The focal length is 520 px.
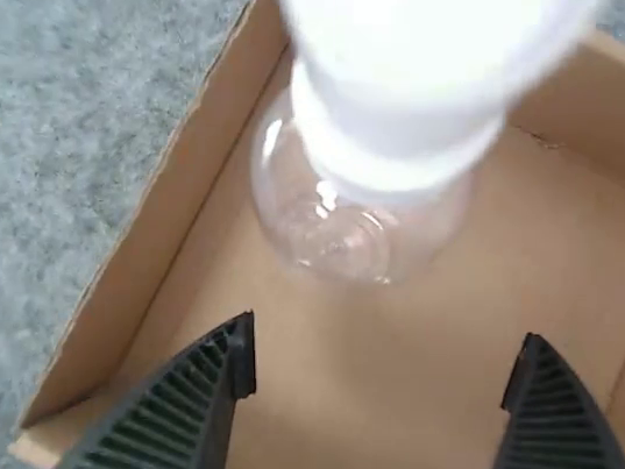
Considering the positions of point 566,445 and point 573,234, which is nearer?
point 566,445

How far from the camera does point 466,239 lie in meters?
0.183

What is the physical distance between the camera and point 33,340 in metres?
0.170

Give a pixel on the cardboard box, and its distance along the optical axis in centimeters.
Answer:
(141, 265), 14.9 centimeters

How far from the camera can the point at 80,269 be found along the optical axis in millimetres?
176

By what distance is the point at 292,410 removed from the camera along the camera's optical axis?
16.8cm

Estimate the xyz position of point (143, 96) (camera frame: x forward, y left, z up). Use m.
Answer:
(0.191, 0.061, 0.050)

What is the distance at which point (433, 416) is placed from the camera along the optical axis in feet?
0.556

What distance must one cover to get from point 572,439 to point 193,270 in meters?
0.123

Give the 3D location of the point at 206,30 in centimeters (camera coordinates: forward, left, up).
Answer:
(19.8, 3.9, 7.6)

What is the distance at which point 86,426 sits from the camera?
13.5cm

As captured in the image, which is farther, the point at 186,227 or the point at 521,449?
the point at 186,227

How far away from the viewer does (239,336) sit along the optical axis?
11.7 cm

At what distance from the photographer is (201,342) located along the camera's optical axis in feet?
0.373

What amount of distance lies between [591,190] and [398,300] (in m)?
0.080

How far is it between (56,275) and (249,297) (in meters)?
0.065

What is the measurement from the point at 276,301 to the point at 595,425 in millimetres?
106

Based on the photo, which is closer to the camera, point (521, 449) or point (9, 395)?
point (521, 449)

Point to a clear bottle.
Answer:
(359, 224)
